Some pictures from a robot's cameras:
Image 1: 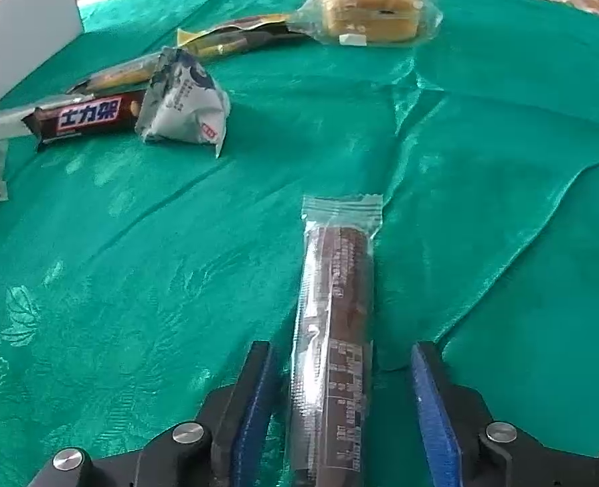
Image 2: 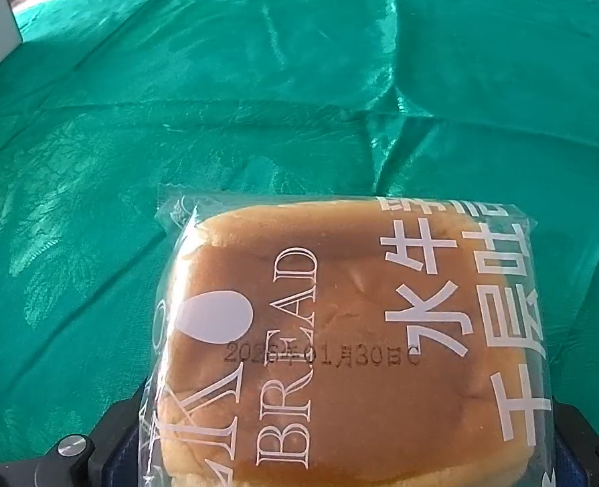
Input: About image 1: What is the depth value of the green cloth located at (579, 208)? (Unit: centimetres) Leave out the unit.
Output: 16.0
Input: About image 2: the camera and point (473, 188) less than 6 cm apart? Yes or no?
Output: No
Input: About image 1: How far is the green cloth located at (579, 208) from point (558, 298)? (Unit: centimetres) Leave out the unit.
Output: 5.8
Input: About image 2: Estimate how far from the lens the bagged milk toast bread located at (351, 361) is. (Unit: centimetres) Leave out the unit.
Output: 7.2
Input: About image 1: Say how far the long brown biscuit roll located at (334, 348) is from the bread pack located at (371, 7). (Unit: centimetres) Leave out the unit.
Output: 24.8
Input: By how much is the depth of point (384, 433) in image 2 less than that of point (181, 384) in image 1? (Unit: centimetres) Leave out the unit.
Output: 6.1
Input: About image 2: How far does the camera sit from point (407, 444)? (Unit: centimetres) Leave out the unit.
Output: 6.4
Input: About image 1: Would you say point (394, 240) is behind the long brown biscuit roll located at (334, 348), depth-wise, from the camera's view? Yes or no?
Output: Yes
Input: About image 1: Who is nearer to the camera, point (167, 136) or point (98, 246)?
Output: point (98, 246)
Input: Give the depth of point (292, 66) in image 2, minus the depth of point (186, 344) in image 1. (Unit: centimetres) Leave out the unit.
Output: 9.1
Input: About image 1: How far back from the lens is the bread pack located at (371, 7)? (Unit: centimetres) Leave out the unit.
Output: 25.6
